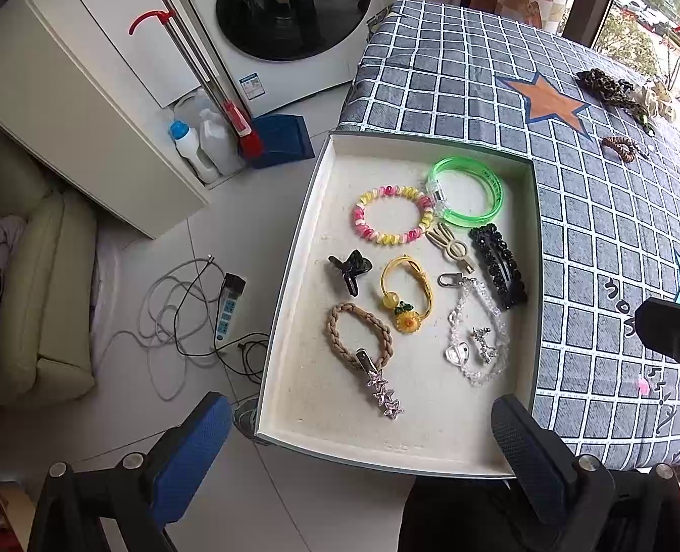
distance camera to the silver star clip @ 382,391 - 23.2 centimetres
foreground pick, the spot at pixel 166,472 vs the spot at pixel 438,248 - The spot at pixel 166,472
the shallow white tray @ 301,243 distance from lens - 27.2 centimetres
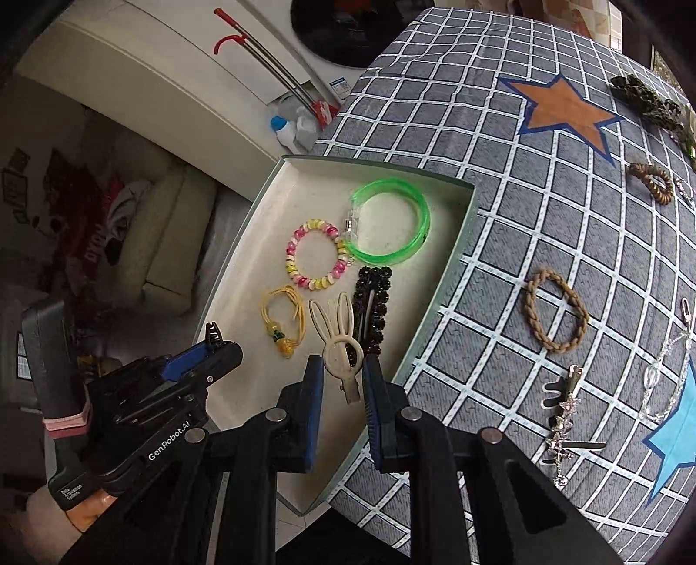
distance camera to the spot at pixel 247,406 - 25.2 centimetres
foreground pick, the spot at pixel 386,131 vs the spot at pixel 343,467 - The spot at pixel 343,467
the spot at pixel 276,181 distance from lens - 27.3 centimetres
